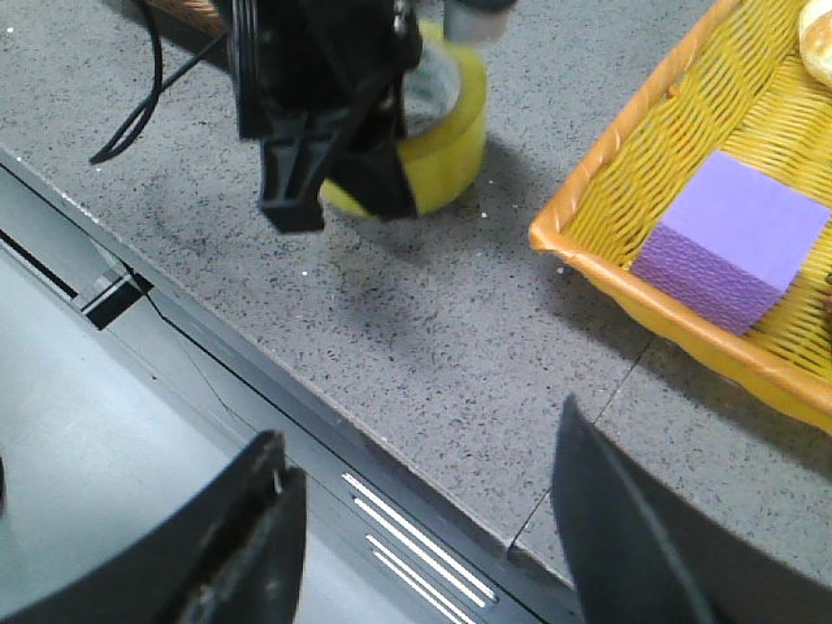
Toward the purple sponge block @ (x=726, y=252), how far does the yellow basket @ (x=735, y=91) need to go in each camera direction: left/right, up/down, forward/back? I need it in centimetres. Count right and up and forward as positive.

[-6.6, -10.9, -12.4]

With the yellow tape roll as the reference, is the purple sponge block @ (x=726, y=252) down or up on screen?

down

Relative to the yellow basket @ (x=735, y=91), which way is the yellow tape roll in the photo: right or left?

left

